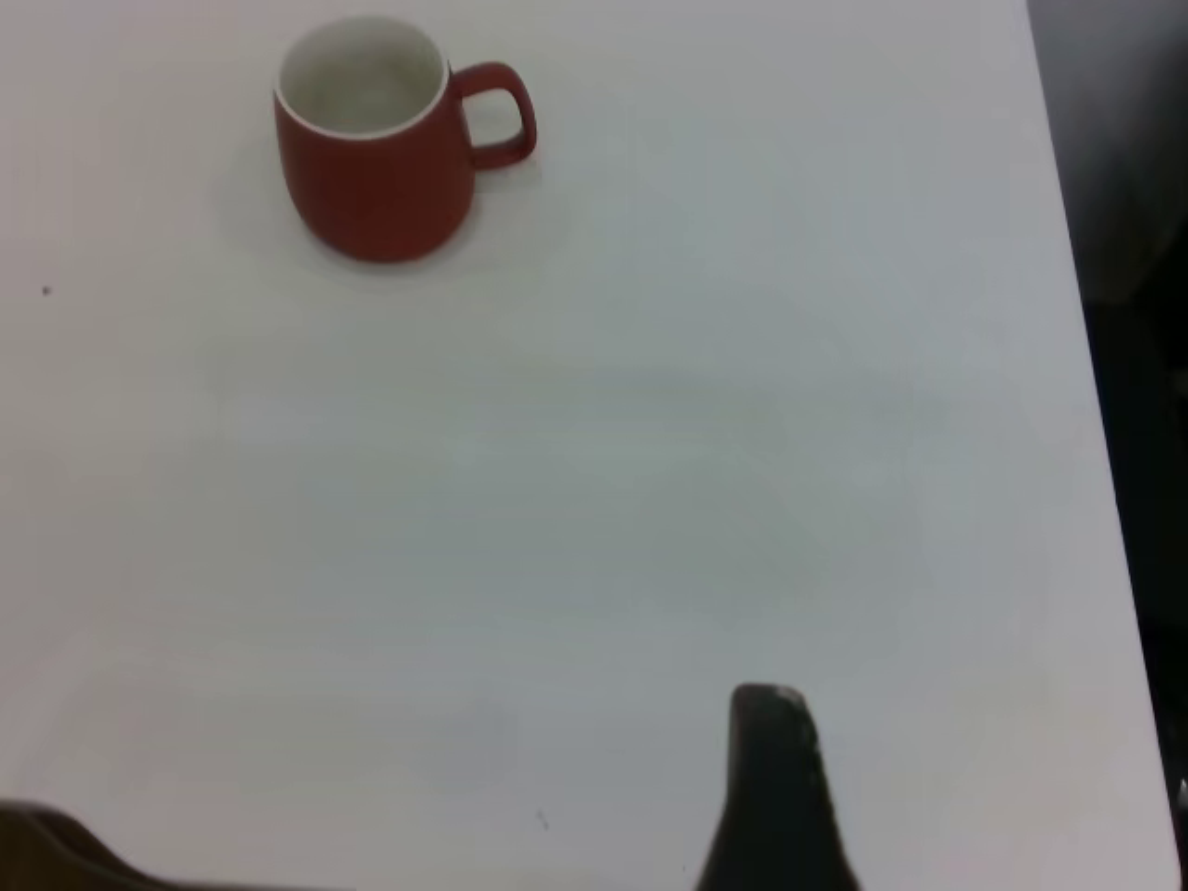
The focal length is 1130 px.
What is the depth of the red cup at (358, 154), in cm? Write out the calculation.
Physical size ~ 10.4 cm
Edges: (301, 215), (446, 63)
Size in pixels = sqrt((446 - 301)**2 + (215 - 63)**2) = 210 px
Depth = focal length * physical size / size in pixels = 1130 * 10.4 / 210 = 56.0 cm
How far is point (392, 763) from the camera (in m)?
0.46
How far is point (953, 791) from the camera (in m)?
0.46
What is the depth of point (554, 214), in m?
0.59
